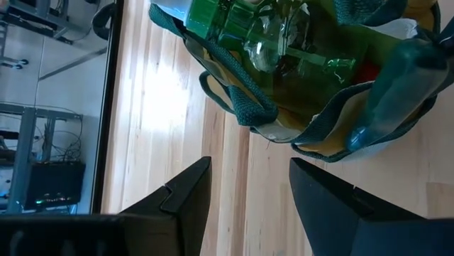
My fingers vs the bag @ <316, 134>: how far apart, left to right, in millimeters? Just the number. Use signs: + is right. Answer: +39
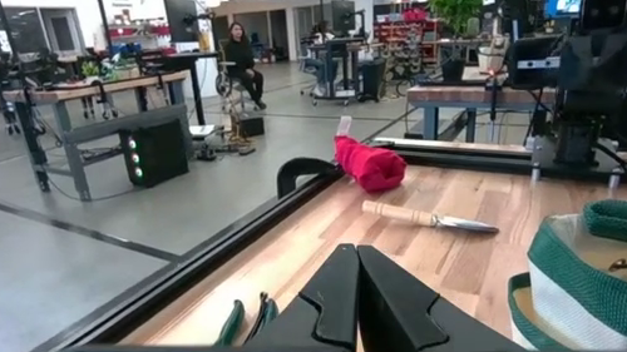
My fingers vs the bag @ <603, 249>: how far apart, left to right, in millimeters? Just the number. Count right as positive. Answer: +132
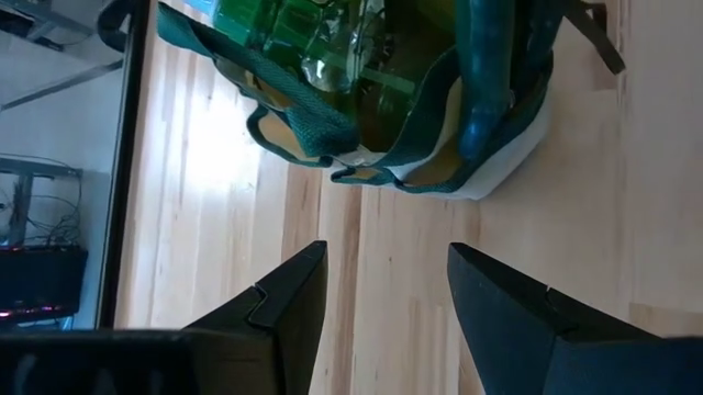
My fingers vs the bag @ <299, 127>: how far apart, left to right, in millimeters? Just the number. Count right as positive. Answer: -32
